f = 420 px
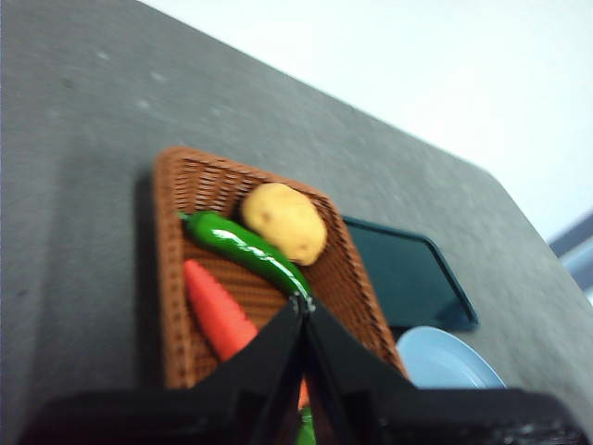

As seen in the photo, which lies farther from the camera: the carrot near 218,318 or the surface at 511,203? It's the surface at 511,203.
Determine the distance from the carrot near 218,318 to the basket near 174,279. My estimate is 2.0 inches.
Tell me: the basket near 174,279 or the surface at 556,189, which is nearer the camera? The basket near 174,279 is nearer the lens.
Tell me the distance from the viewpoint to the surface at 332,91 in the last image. 32.8 inches.
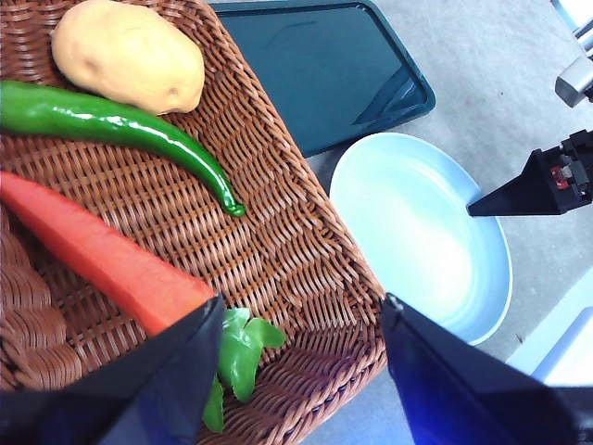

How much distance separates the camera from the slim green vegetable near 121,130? Estimated at 10.3 inches.
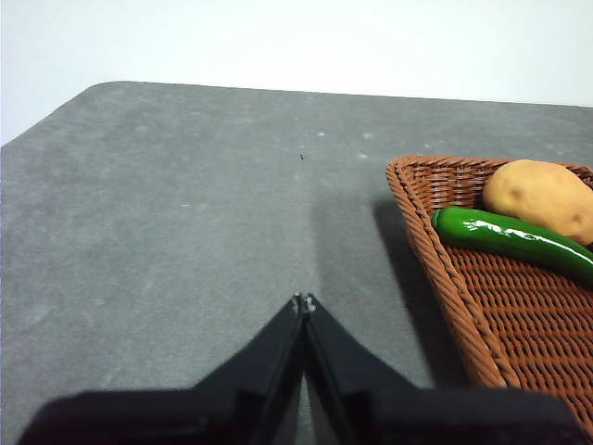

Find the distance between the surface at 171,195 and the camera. Roughly 16.1 inches from the viewpoint.
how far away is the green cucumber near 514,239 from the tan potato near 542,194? Roughly 1.6 inches in a straight line.
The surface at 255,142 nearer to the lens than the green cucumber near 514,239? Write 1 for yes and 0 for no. 0
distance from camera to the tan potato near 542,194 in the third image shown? It's roughly 12.7 inches from the lens.
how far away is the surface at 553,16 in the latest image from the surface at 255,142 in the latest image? roughly 21.4 inches
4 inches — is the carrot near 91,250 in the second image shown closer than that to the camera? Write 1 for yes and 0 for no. 0
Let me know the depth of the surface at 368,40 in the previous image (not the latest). Roughly 19.0 inches.
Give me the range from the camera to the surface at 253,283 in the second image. About 11.3 inches from the camera.
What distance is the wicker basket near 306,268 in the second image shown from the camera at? Approximately 11.2 inches.
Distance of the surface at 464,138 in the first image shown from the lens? Estimated at 40.3 inches.
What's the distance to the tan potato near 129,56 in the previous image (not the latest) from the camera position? That's 9.7 inches.
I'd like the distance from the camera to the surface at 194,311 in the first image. Depth: 12.3 inches.
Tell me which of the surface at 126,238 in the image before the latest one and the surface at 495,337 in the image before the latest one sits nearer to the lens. Looks like the surface at 126,238 in the image before the latest one.
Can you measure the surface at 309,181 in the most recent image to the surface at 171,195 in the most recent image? Close to 5.7 inches.
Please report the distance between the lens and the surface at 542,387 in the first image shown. I'd estimate 22.6 inches.
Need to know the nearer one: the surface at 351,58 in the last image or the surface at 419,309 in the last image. The surface at 419,309 in the last image, I think.
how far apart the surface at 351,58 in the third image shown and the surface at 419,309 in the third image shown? Best guess: 20.9 inches.
